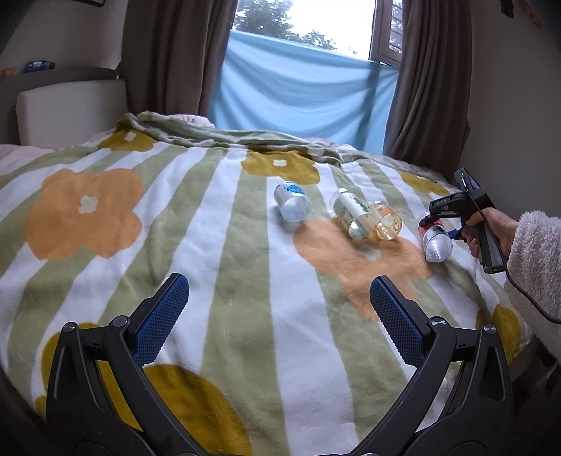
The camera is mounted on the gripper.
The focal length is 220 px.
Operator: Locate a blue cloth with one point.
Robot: (298,84)
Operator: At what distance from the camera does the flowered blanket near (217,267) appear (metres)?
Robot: 0.287 metres
